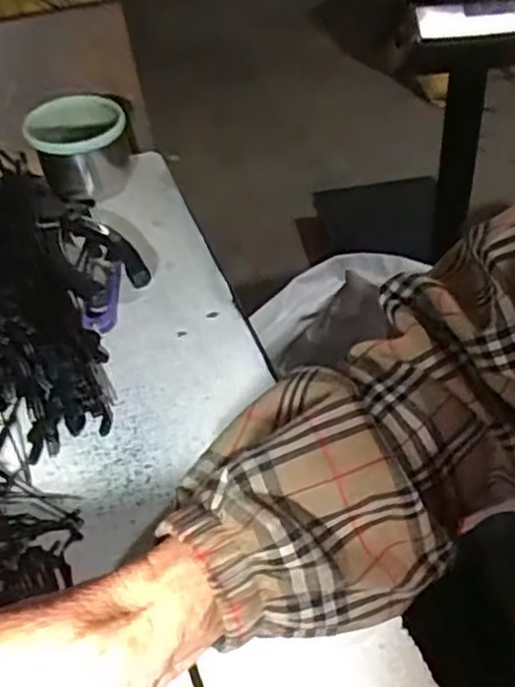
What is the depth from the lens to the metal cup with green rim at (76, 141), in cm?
52.5
